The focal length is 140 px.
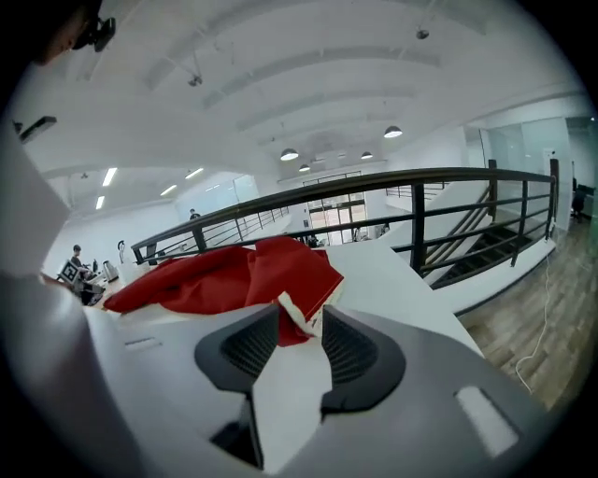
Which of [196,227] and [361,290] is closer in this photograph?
[361,290]

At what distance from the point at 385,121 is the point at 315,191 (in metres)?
5.96

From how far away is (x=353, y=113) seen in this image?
3592mm

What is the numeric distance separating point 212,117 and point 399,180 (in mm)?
4443

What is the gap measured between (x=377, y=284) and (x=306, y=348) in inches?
11.37

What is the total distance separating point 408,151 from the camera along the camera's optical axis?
4.06m

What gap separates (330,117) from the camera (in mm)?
3781

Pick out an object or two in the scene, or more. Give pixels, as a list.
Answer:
- cloth (224, 275)

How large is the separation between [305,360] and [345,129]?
6407 millimetres

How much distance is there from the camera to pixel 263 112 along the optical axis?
10.169 feet

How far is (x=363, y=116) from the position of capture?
145.57 inches

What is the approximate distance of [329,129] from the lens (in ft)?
14.77

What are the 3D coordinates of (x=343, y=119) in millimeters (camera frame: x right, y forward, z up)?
(1454, 3960, 4055)

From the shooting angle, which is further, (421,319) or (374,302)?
(374,302)

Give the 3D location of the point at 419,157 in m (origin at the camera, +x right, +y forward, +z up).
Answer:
(4.057, 3.638, 2.746)

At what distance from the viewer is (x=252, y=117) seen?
10.445ft

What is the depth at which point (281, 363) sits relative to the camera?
0.25 m

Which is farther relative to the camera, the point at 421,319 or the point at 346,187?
the point at 346,187
